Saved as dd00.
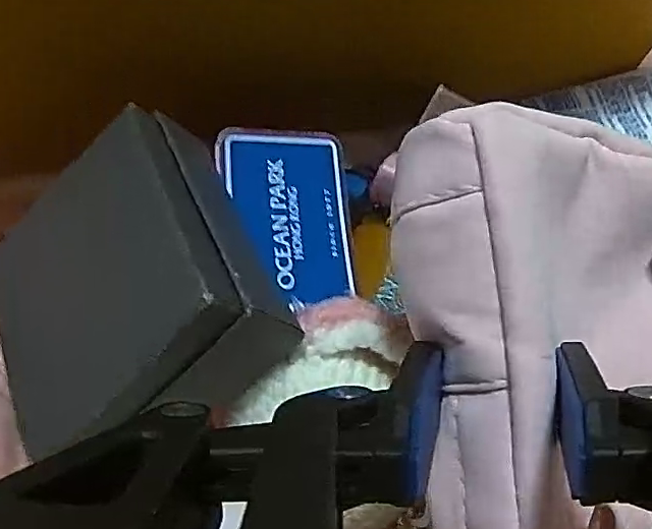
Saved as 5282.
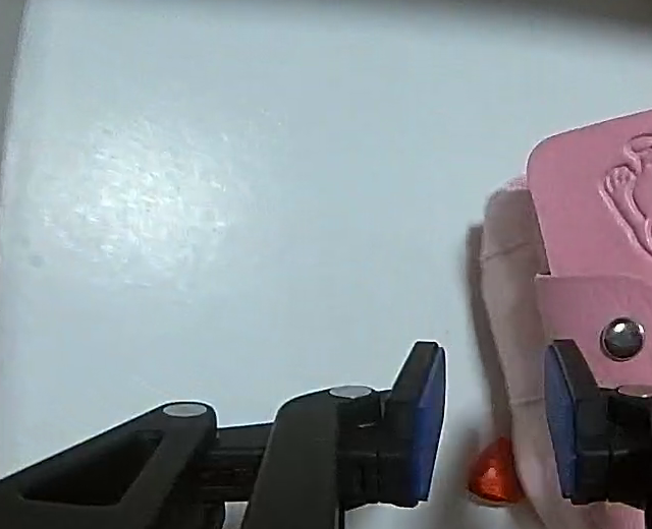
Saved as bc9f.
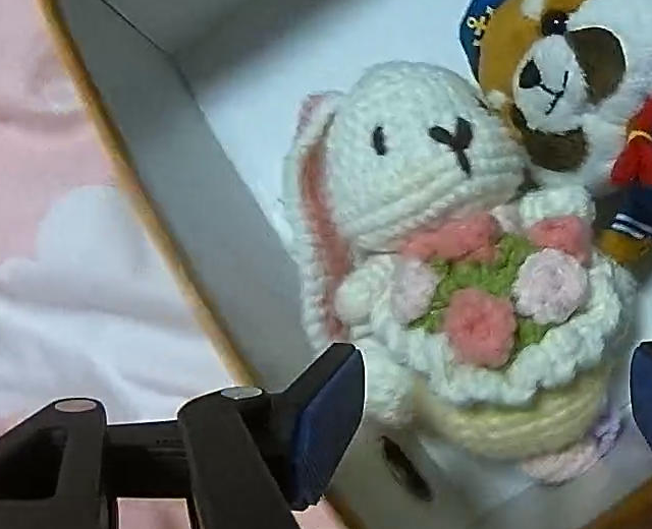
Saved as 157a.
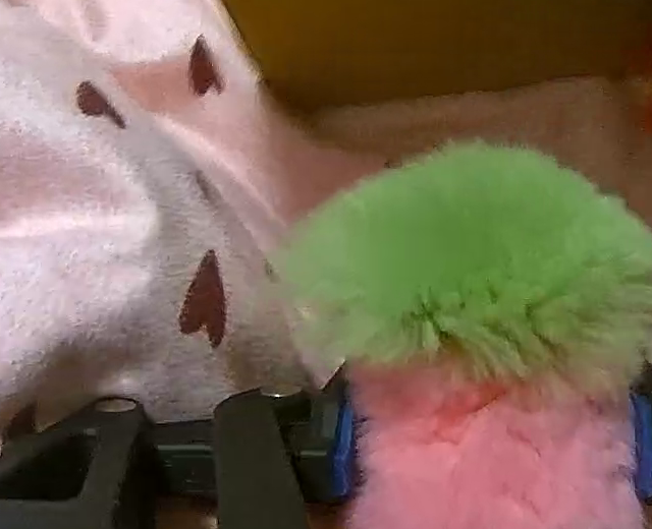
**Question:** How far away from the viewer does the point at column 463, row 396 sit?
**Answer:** The distance from the camera to the point at column 463, row 396 comes out to 10.2 cm.

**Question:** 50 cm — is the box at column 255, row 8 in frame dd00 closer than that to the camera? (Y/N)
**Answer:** Y

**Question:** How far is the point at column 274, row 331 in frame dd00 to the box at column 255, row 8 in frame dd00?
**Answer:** Straight-line distance, the point at column 274, row 331 in frame dd00 to the box at column 255, row 8 in frame dd00: 9.9 cm.

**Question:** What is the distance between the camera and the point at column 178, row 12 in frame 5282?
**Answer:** From where the picture was taken, the point at column 178, row 12 in frame 5282 is about 22.2 cm away.

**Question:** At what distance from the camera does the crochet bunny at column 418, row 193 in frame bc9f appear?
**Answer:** The scene depth at the crochet bunny at column 418, row 193 in frame bc9f is 19.5 cm.

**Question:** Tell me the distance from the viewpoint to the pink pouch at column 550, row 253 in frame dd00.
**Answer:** The pink pouch at column 550, row 253 in frame dd00 has a depth from the camera of 15.1 cm.

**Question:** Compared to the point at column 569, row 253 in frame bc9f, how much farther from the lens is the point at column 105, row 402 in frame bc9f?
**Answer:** The difference in camera distance, the point at column 105, row 402 in frame bc9f minus the point at column 569, row 253 in frame bc9f, is 9.4 cm.

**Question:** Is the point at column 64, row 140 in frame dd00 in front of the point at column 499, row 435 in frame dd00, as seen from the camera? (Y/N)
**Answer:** N

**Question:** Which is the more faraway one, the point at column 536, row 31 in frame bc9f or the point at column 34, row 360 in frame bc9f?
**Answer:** Ranking the point at column 536, row 31 in frame bc9f and the point at column 34, row 360 in frame bc9f by depth, the farther comes out as the point at column 34, row 360 in frame bc9f.

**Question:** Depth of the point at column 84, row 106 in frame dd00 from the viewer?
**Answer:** From the lens, the point at column 84, row 106 in frame dd00 is about 23.1 cm away.

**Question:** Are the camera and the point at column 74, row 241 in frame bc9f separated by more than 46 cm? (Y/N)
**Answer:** N

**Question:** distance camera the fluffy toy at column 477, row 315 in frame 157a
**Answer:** Relative to the camera, the fluffy toy at column 477, row 315 in frame 157a sits at a depth of 10.3 cm.

